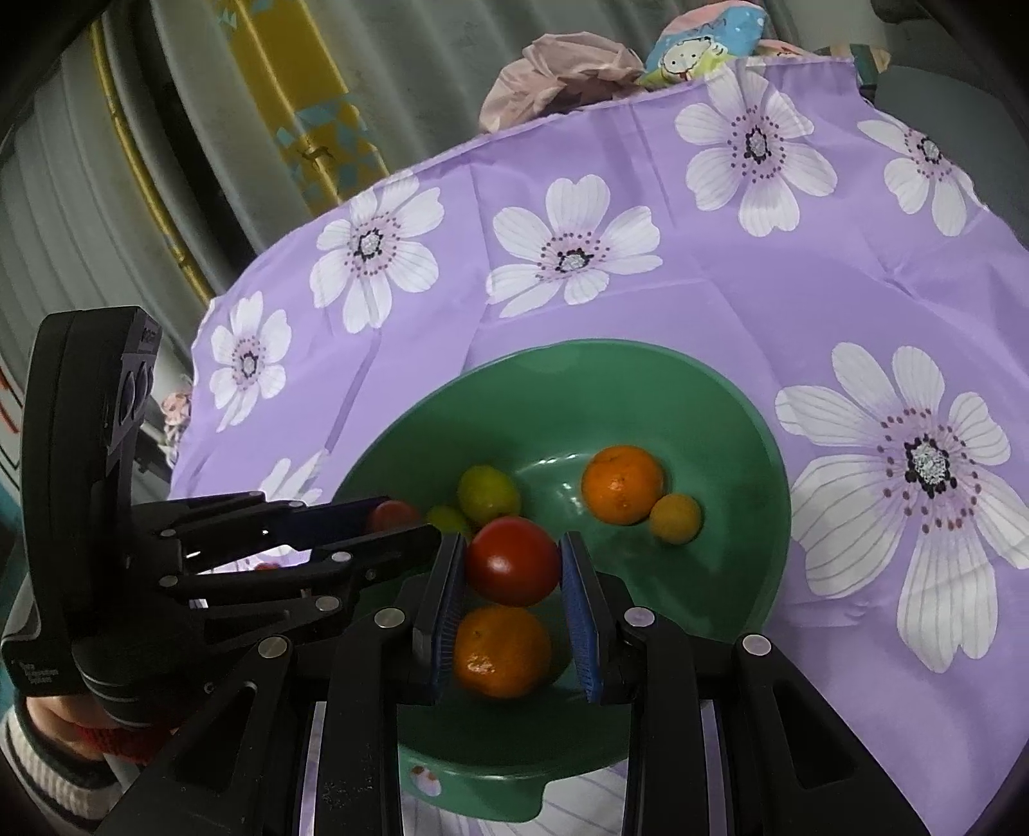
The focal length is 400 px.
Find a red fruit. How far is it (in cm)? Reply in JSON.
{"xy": [512, 567], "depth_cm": 10.6}
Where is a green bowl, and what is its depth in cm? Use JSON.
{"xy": [534, 413], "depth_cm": 23.7}
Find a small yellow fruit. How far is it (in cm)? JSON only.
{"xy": [676, 517], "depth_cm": 17.7}
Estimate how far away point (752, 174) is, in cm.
35.4
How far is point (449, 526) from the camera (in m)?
0.219
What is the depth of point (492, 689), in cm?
13.9
